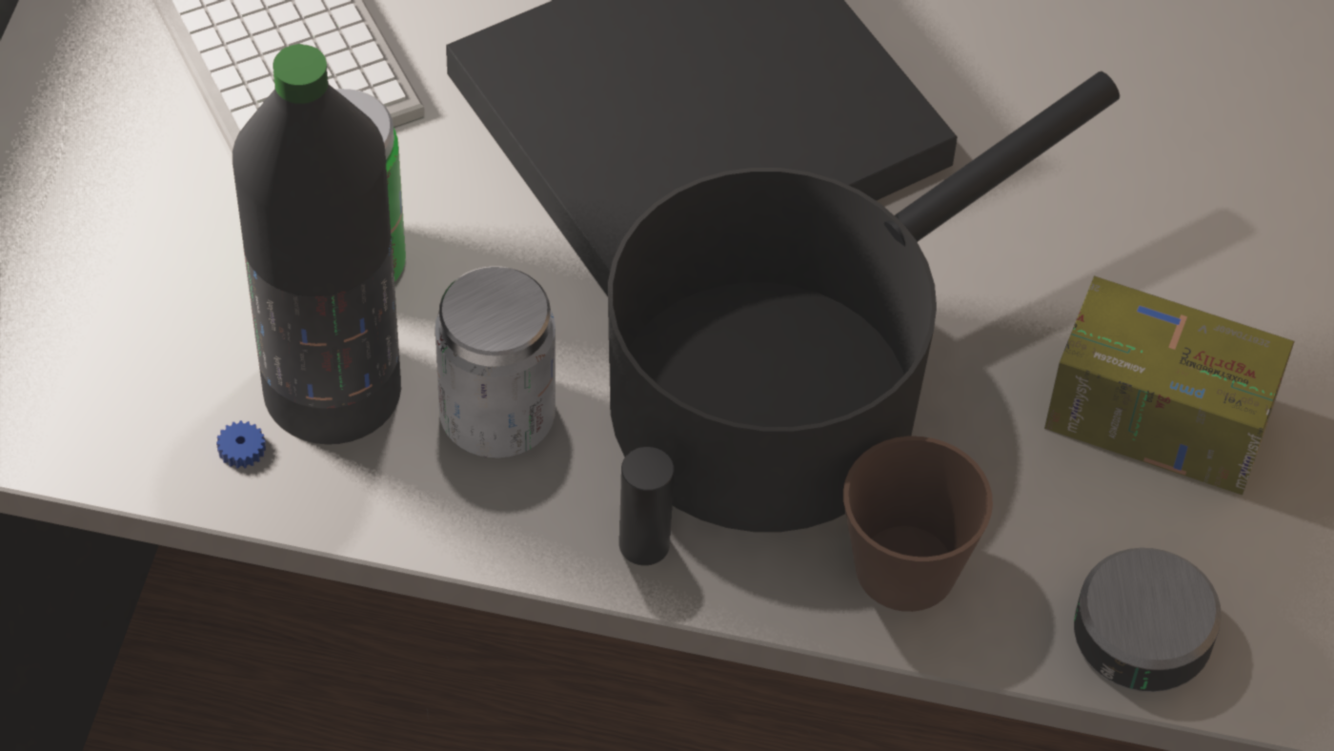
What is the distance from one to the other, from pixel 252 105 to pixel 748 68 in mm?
334

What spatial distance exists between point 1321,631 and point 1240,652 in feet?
0.176

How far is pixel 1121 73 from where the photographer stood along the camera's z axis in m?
2.162

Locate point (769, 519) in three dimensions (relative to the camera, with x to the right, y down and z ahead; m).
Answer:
(0.063, 0.089, 1.924)

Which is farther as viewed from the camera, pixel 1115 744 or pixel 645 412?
pixel 1115 744

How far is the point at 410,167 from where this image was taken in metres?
2.096

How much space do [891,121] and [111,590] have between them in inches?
37.52

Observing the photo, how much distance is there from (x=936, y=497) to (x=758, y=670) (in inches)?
35.25

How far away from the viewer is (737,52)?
2120 millimetres

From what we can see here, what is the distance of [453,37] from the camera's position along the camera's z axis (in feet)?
7.097

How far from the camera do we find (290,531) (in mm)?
1926

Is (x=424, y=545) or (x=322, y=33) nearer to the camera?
(x=424, y=545)

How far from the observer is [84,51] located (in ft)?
7.040

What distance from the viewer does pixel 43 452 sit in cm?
195.5

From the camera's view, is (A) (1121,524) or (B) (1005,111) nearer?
(A) (1121,524)

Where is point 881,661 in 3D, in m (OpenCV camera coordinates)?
(0.129, 0.172, 1.885)

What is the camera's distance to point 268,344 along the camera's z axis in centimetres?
190.0
